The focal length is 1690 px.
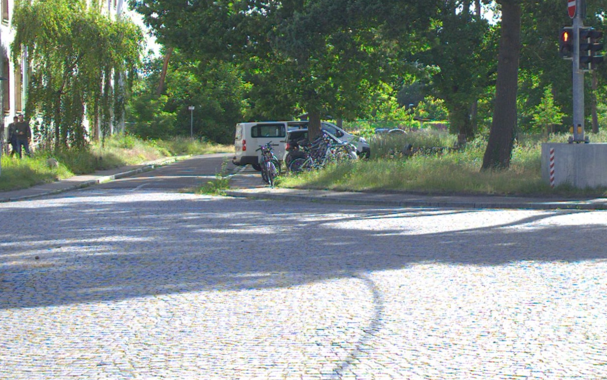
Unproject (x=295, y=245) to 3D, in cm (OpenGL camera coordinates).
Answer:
(-10, -70, -2149)

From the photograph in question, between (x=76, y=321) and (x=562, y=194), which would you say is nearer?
(x=76, y=321)

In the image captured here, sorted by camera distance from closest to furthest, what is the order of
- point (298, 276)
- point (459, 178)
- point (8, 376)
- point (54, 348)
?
point (8, 376) < point (54, 348) < point (298, 276) < point (459, 178)

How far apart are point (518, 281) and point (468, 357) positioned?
18.1ft

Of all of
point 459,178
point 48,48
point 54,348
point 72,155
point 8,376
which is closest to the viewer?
point 8,376

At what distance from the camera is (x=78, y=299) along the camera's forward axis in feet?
49.6

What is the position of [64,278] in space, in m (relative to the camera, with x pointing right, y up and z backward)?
(-2.41, -0.88, -17.19)

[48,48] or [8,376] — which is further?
[48,48]

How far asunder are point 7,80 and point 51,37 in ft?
8.59

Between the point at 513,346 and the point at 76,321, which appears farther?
the point at 76,321

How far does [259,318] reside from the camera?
1331 cm

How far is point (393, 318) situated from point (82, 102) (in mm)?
53010

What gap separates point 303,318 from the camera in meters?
13.3

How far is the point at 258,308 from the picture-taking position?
46.2 feet

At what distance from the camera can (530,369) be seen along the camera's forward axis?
35.5 ft

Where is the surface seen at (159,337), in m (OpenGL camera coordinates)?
(-1.04, -1.05, -12.28)

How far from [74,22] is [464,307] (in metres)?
52.1

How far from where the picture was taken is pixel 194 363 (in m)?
11.0

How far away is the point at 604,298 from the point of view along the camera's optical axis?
15096 millimetres

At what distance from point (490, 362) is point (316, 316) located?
267 centimetres

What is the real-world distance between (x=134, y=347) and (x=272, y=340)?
969 millimetres

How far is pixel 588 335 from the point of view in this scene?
491 inches

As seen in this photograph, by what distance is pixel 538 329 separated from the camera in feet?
42.3
